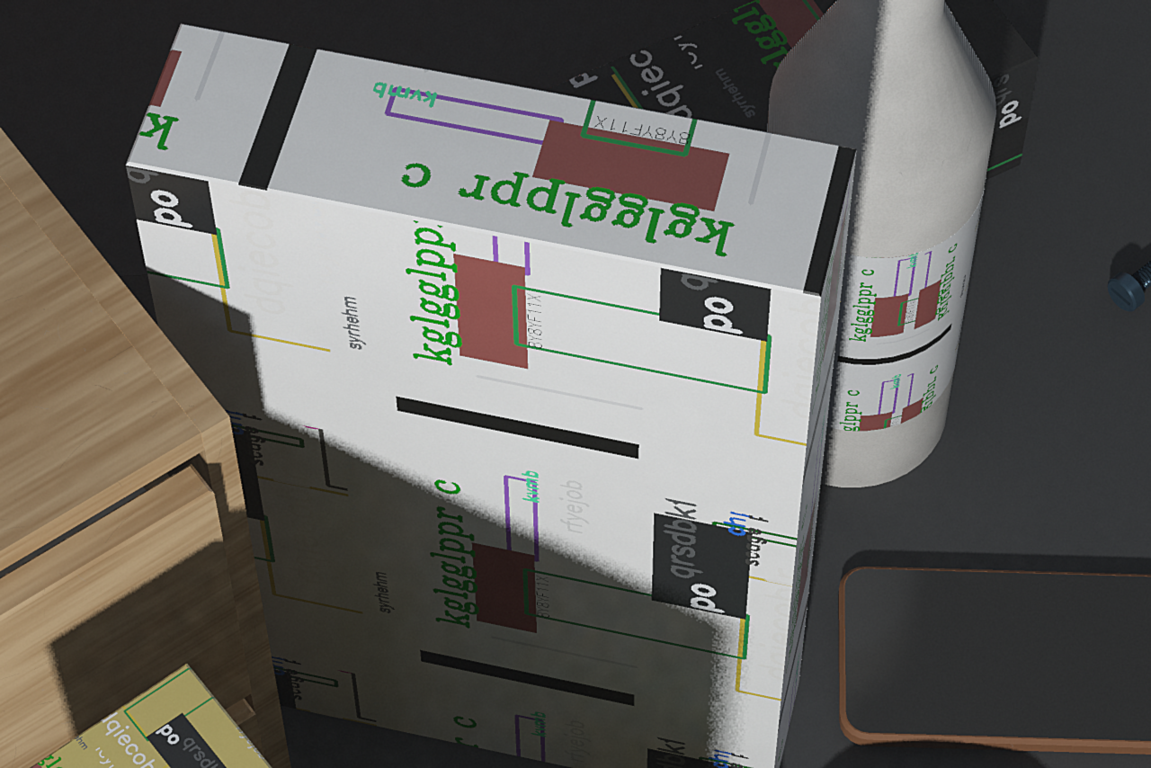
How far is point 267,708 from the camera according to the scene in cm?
107.3

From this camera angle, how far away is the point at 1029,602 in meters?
1.206

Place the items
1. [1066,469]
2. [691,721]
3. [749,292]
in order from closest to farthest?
[749,292], [691,721], [1066,469]

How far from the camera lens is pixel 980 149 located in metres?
1.095

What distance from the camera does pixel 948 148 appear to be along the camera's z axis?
3.556ft

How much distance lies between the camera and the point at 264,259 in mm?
951

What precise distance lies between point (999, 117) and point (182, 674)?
1.677 ft

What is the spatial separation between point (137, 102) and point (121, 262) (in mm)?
80

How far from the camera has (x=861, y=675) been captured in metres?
1.190

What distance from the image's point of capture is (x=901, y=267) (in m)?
1.123

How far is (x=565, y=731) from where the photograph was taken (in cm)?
115.7

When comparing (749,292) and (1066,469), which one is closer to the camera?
(749,292)

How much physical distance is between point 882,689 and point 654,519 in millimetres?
199

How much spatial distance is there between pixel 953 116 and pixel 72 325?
30.7cm

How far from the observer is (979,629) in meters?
1.200

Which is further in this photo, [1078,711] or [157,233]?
[1078,711]

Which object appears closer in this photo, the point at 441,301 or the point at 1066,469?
the point at 441,301

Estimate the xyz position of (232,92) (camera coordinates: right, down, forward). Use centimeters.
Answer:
(-9.8, -8.3, 94.0)

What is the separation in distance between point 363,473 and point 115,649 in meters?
0.115

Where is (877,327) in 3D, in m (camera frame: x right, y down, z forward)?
(0.105, -0.020, 1.152)

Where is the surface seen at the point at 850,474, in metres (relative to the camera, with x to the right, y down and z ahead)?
(0.103, 0.034, 1.235)

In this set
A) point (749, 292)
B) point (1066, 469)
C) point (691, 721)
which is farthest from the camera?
point (1066, 469)

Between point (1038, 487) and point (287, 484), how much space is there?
1.065ft
